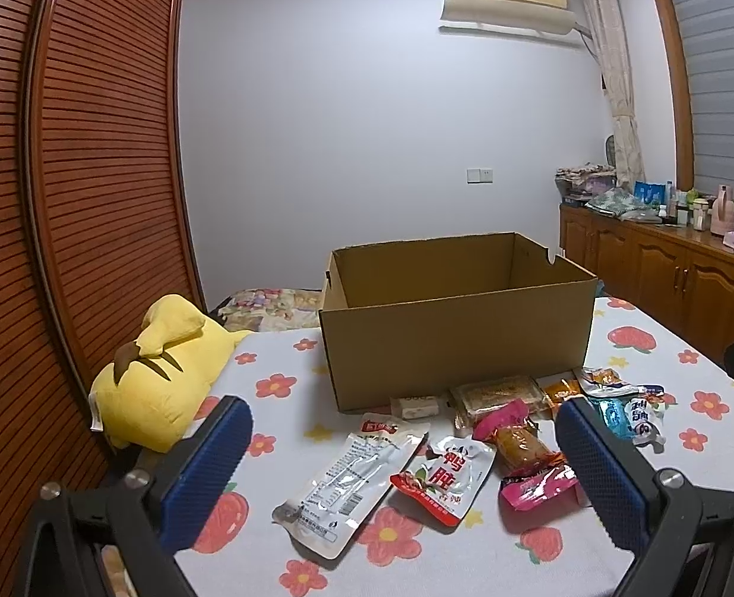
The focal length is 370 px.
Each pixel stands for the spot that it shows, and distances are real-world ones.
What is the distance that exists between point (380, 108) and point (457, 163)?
58.1 cm

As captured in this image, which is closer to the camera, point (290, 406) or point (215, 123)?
point (290, 406)

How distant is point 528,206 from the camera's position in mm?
2186

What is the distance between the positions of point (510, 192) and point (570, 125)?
0.676 metres

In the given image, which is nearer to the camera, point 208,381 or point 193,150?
point 208,381

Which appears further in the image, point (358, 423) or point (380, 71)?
point (380, 71)

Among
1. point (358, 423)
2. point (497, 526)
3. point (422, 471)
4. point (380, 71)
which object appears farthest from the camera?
point (380, 71)

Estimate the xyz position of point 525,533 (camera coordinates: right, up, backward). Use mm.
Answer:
(115, -179, -215)

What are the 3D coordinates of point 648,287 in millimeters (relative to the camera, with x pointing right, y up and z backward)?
(1347, 50, -1377)

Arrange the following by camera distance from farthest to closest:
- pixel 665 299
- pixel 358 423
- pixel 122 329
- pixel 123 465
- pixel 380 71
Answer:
pixel 380 71, pixel 665 299, pixel 122 329, pixel 123 465, pixel 358 423

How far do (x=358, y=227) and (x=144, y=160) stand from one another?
143.7 cm

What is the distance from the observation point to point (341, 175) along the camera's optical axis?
210.4cm

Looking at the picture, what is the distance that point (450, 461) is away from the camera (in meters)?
0.285

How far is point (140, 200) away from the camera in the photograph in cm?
93.7

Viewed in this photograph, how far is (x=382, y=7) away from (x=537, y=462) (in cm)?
241.3

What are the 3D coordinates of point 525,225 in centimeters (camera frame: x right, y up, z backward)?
(104.6, 48.7, -223.3)

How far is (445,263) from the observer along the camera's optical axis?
57.3cm

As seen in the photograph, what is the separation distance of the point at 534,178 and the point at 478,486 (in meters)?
2.305

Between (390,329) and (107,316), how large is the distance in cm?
79.7

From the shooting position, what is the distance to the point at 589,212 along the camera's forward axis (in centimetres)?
183.5

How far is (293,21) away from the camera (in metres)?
1.737

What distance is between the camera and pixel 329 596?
191 millimetres

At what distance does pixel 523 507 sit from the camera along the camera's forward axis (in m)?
0.218
